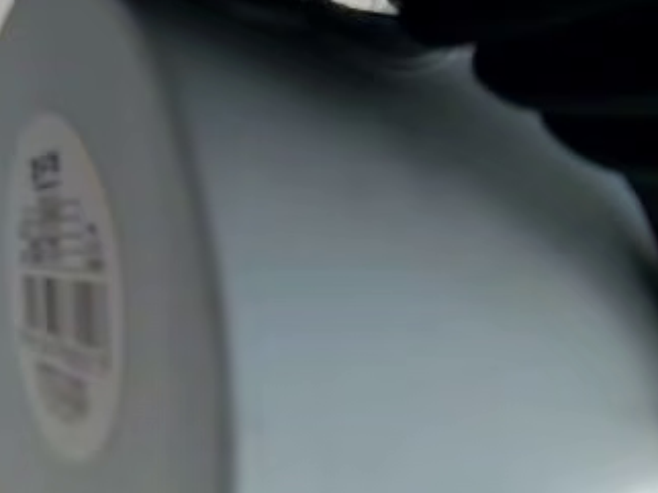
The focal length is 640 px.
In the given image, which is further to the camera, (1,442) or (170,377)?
(1,442)

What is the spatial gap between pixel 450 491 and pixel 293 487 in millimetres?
22

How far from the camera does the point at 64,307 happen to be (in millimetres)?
84

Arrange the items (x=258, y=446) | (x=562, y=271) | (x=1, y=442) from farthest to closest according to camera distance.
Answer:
(x=1, y=442), (x=562, y=271), (x=258, y=446)

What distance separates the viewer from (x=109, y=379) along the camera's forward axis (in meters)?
0.08

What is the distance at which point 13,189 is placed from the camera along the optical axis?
0.09m

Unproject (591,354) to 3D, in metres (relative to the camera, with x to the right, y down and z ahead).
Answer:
(0.034, 0.014, 0.085)

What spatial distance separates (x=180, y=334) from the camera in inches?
2.52

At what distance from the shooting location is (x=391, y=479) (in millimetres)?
70

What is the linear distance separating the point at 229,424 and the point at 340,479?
14 mm

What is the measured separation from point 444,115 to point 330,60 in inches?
0.63

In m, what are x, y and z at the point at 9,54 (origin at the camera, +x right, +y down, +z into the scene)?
(-0.048, -0.029, 0.093)

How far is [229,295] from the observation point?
6.1cm

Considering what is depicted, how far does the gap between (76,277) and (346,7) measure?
0.170 ft

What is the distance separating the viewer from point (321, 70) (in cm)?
7.5

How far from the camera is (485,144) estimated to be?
82 mm

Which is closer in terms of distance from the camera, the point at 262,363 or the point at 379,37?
the point at 262,363

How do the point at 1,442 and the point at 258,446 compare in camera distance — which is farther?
the point at 1,442

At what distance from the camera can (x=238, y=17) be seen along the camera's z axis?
0.07m

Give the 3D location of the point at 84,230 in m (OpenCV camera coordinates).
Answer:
(-0.030, -0.002, 0.078)

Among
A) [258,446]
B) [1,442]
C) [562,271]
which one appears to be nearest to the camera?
[258,446]

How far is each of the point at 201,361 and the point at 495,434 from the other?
0.126ft
